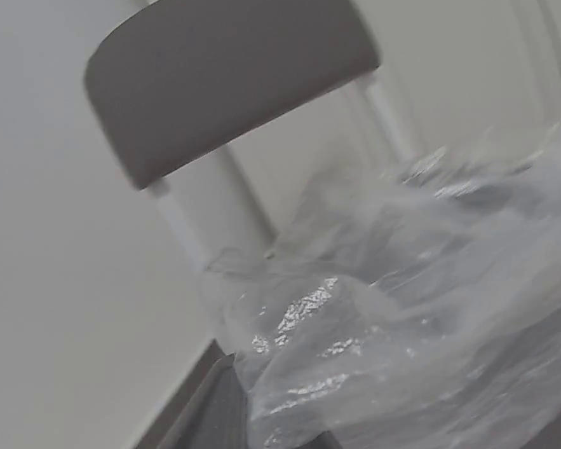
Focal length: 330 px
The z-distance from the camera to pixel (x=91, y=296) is 67.5 centimeters.
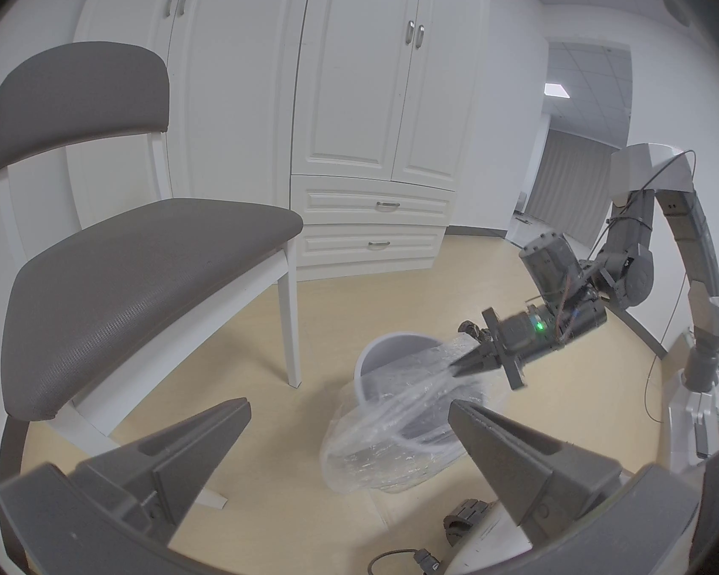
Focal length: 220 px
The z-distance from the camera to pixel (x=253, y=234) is 22.5 centimeters.
